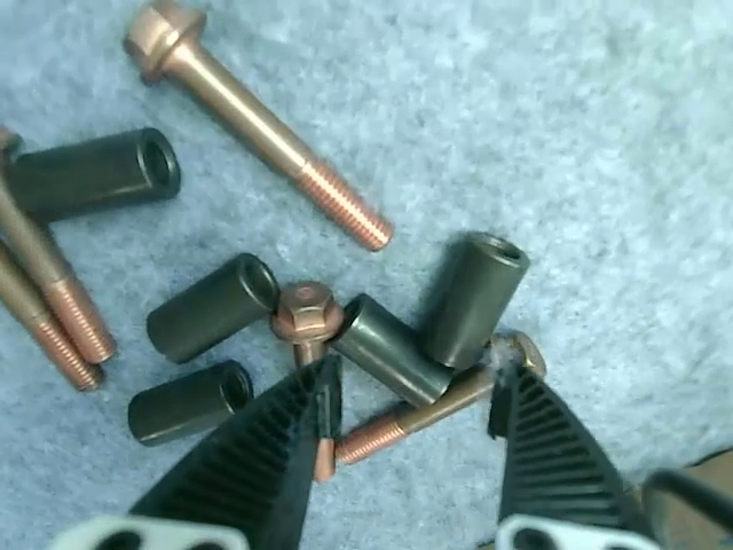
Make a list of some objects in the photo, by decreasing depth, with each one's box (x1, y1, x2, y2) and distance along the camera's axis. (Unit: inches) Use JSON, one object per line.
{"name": "dark metal cylindrical sleeve", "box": [128, 361, 253, 446], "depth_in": 6.0}
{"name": "copper flange bolt", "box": [336, 331, 546, 464], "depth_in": 6.0}
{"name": "copper flange bolt", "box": [0, 241, 103, 391], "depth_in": 5.8}
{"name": "dark metal cylindrical sleeve", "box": [331, 294, 451, 407], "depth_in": 5.6}
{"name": "copper flange bolt", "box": [0, 128, 116, 363], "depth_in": 5.5}
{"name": "copper flange bolt", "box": [271, 282, 344, 482], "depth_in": 5.4}
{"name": "dark metal cylindrical sleeve", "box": [147, 253, 279, 363], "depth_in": 5.3}
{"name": "dark metal cylindrical sleeve", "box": [418, 233, 529, 370], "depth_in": 5.2}
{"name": "dark metal cylindrical sleeve", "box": [8, 128, 181, 222], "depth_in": 4.8}
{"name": "copper flange bolt", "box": [124, 0, 393, 251], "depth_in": 4.3}

